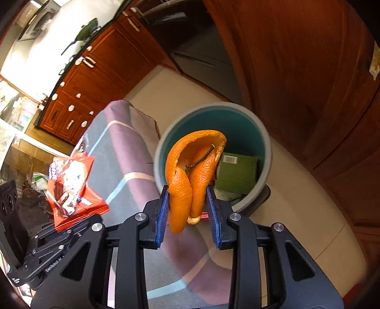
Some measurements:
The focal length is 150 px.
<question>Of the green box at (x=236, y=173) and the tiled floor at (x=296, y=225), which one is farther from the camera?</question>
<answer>It would be the tiled floor.</answer>
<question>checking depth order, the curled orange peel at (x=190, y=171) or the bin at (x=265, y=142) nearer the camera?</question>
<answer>Looks like the curled orange peel.</answer>
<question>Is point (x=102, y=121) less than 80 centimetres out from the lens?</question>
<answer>Yes.</answer>
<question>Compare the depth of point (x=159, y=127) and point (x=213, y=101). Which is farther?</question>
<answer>It would be point (x=159, y=127).</answer>
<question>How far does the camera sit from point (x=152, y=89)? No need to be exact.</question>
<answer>121 centimetres or so.</answer>
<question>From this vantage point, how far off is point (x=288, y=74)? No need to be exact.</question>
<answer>It's roughly 22 centimetres from the lens.</answer>
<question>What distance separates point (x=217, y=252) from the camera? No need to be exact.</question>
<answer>28 centimetres, roughly.</answer>
